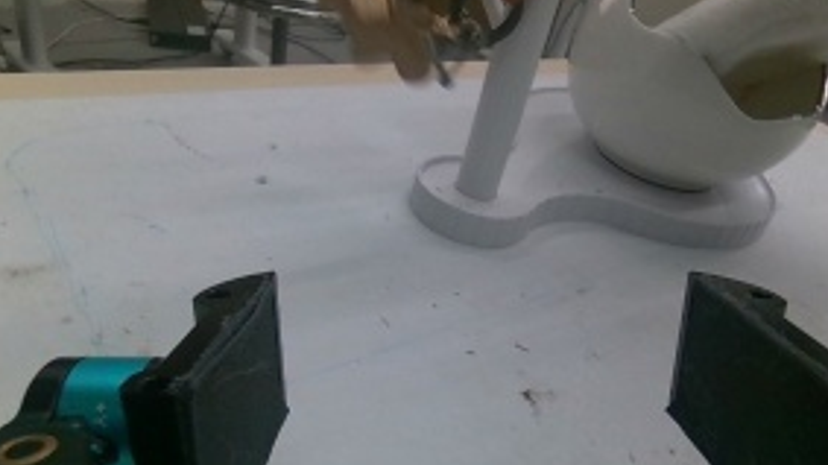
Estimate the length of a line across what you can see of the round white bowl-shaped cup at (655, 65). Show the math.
Actual size ~ 12.3 cm
Edges: (586, 10), (776, 162)
Size in pixels = sqrt((776 - 586)**2 + (162 - 10)**2) = 243 px
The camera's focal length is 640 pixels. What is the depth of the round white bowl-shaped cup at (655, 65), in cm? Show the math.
Distance = focal length * actual size / size in pixels = 640 * 12.3 / 243 = 32.4 cm
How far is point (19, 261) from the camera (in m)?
0.213
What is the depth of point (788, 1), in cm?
26.8
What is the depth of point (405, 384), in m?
0.211
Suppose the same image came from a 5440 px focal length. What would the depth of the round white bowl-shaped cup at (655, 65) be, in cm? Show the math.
Distance = focal length * actual size / size in pixels = 5440 * 12.3 / 243 = 275.4 cm
